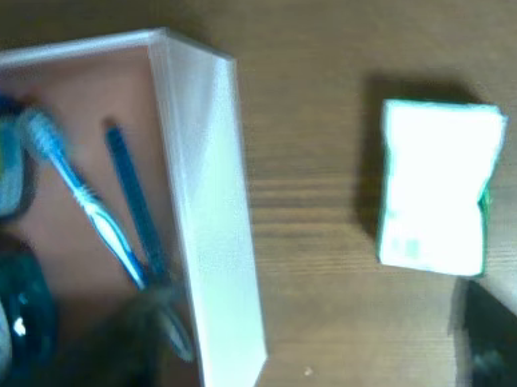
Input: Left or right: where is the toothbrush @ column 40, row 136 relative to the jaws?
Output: left
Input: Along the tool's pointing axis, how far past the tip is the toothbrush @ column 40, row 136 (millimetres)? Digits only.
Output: 173
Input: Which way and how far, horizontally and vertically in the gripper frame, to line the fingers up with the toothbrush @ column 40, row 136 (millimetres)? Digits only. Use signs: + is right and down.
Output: -158, 33
